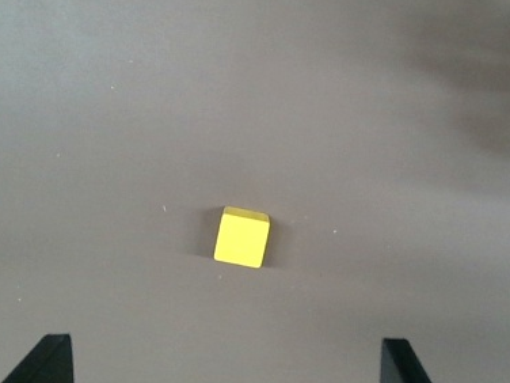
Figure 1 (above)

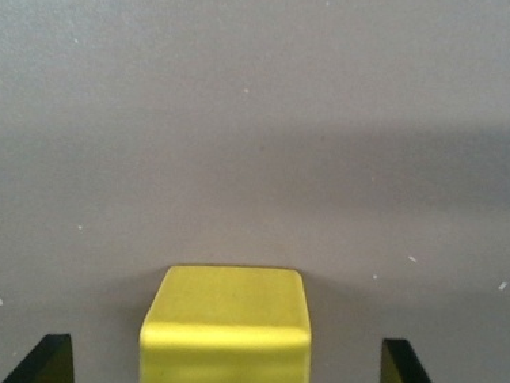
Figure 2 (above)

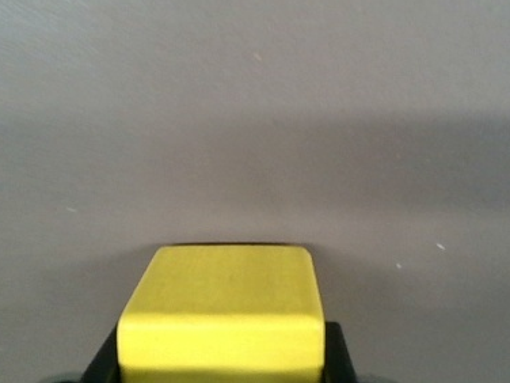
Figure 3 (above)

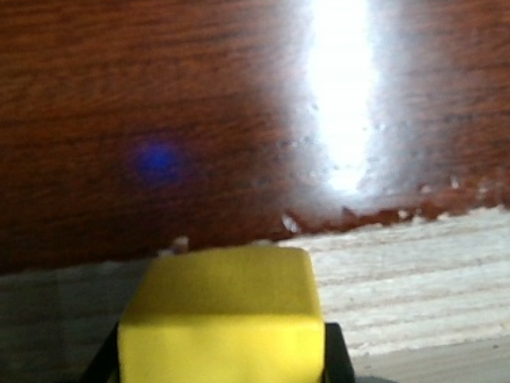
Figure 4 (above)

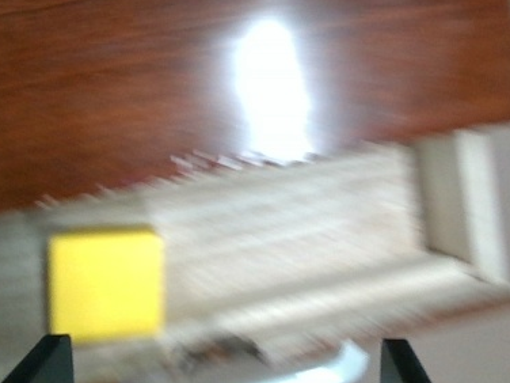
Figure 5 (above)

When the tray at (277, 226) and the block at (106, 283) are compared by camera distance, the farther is the tray.
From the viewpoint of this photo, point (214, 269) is 31.1 cm away.
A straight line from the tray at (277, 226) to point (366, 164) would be 6.9 cm long.
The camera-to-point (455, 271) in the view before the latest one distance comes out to 20.2 cm.
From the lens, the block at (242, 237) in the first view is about 54.3 cm away.
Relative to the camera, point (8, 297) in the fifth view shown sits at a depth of 29.3 cm.
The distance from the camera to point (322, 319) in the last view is 27.4 cm.
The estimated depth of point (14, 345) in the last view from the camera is 29.0 cm.
